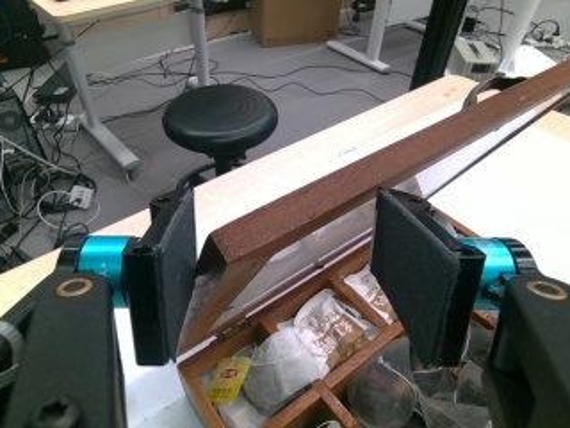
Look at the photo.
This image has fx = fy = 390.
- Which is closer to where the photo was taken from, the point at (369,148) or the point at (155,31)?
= point at (369,148)
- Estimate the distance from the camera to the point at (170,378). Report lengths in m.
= 0.285
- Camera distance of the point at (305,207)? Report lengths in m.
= 0.105
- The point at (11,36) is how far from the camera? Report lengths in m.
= 2.087
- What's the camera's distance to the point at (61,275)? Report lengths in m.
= 0.070
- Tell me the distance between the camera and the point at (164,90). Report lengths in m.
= 2.068
